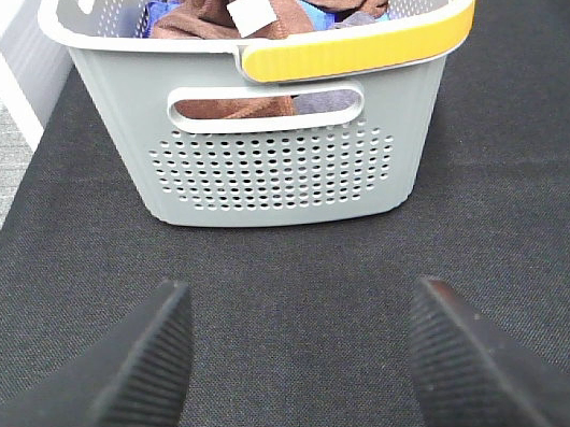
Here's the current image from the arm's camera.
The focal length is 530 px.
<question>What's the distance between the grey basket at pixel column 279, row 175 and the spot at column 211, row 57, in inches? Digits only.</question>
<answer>4.5</answer>
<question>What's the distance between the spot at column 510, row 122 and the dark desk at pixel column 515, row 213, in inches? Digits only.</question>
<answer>4.4</answer>
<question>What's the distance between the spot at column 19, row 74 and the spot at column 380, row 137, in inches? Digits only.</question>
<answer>17.3</answer>
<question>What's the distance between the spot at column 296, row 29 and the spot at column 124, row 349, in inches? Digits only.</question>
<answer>17.2</answer>
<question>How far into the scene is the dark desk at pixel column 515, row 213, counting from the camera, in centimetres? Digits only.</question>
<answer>43.8</answer>
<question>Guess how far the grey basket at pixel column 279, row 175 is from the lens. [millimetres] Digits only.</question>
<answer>383</answer>
